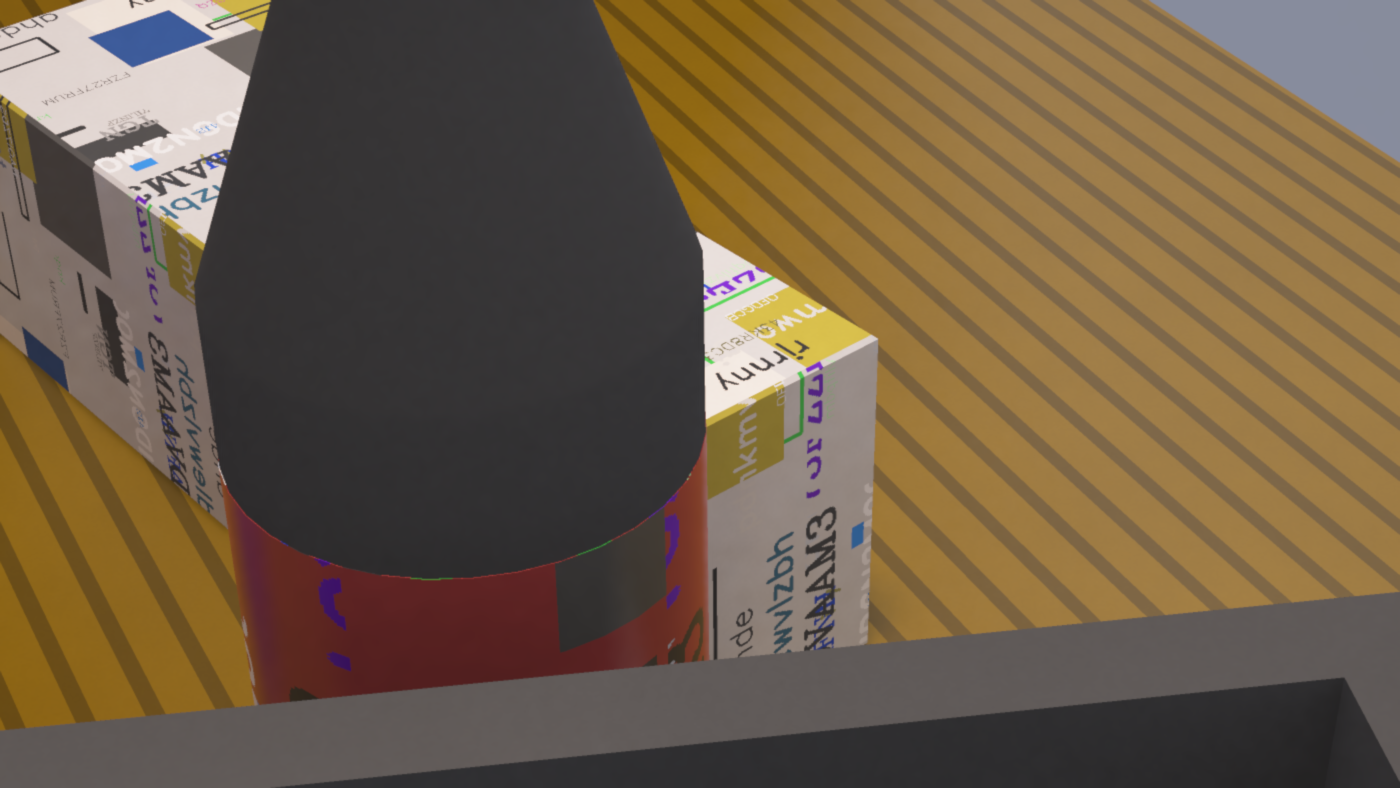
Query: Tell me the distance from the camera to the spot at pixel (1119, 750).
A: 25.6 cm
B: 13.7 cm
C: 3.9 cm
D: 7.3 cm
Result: A: 25.6 cm
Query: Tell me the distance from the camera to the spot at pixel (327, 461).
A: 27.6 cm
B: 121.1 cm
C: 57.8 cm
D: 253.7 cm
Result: A: 27.6 cm
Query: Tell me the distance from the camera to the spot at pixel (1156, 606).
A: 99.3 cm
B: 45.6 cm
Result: B: 45.6 cm
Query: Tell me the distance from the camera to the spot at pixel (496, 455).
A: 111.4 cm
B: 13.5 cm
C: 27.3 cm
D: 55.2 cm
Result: C: 27.3 cm
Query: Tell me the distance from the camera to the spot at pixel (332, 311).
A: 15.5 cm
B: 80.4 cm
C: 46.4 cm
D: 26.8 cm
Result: D: 26.8 cm
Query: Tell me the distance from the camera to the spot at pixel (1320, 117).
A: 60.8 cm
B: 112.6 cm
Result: A: 60.8 cm
